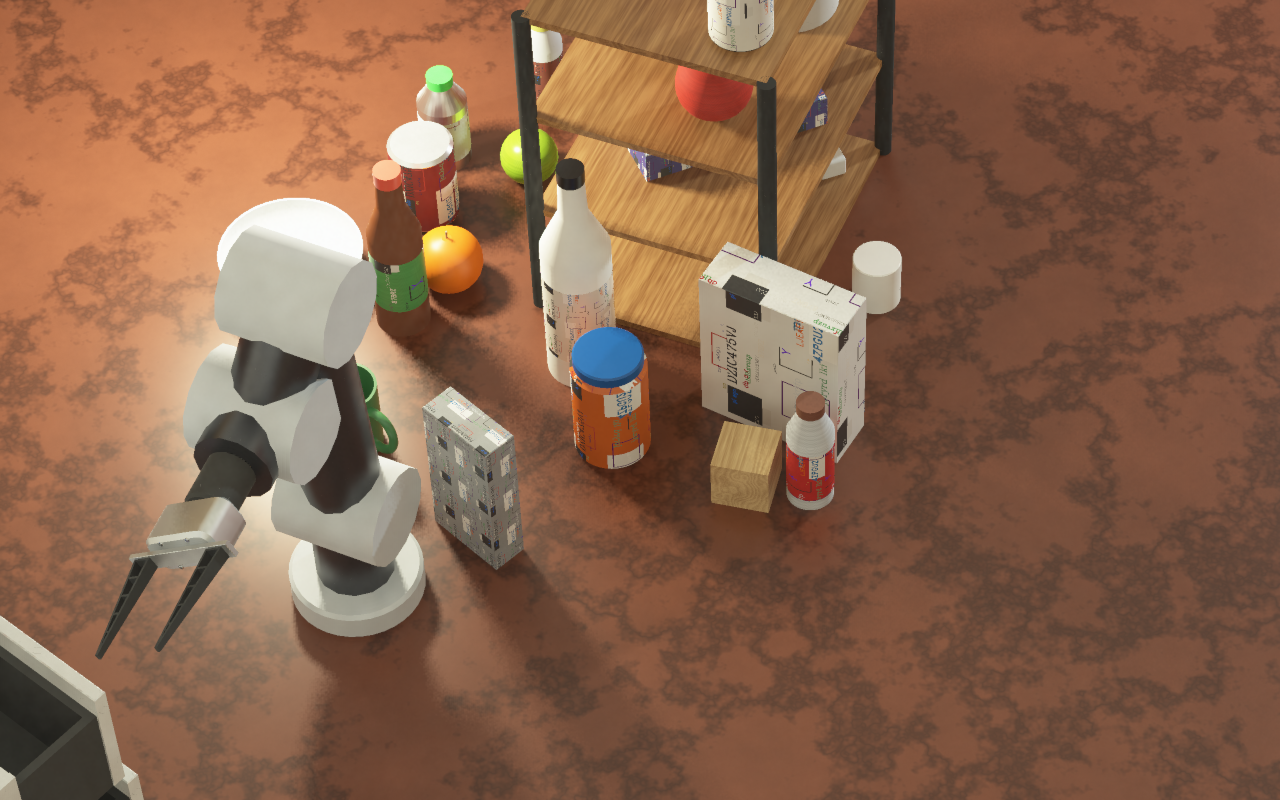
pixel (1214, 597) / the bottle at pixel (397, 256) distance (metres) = 0.93
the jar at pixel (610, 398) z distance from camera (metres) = 3.88
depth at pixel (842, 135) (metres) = 4.07
